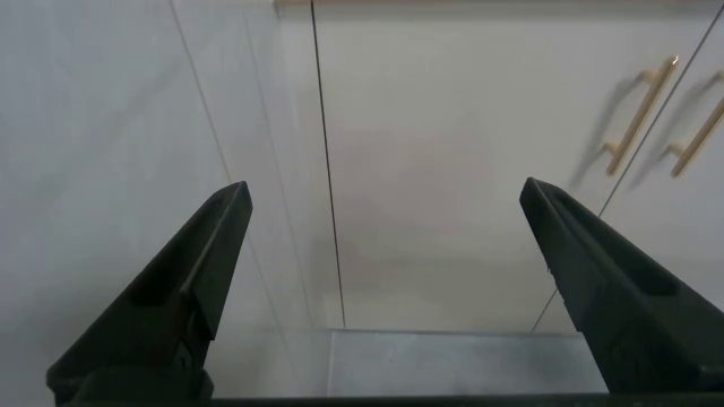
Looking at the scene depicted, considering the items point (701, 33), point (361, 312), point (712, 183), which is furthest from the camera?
point (361, 312)

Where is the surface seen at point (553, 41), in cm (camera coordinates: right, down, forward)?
(18.3, -15.8, 34.9)

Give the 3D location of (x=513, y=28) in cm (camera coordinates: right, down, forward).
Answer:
(14.1, -16.5, 34.0)

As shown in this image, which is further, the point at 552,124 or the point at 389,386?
the point at 389,386

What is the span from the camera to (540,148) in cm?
43.5

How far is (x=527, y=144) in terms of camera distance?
429mm

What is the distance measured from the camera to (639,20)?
13.28 inches

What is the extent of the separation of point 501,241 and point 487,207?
8.3cm

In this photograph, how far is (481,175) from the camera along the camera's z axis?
46.3 cm

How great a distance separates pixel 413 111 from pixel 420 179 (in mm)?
98

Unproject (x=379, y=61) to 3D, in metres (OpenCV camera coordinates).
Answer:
(0.018, -0.142, 0.360)

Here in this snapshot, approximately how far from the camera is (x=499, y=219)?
51.8 centimetres

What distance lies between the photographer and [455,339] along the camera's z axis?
85.9cm

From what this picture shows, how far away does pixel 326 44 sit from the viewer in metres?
0.352

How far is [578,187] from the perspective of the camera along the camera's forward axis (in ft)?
1.575

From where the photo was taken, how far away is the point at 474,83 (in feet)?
1.234

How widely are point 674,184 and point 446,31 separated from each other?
38.7 cm

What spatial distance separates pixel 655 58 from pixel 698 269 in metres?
0.448

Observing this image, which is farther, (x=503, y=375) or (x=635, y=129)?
(x=503, y=375)

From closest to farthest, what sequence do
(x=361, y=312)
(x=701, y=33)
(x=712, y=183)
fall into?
1. (x=701, y=33)
2. (x=712, y=183)
3. (x=361, y=312)

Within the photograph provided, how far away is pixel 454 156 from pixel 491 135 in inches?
1.89

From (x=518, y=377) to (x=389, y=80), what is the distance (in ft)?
2.400

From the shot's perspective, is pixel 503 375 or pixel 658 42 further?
pixel 503 375
